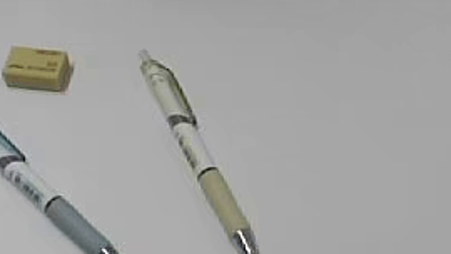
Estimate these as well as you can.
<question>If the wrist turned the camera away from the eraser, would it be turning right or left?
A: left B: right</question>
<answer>B</answer>
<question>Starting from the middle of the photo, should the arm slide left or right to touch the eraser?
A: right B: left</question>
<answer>B</answer>
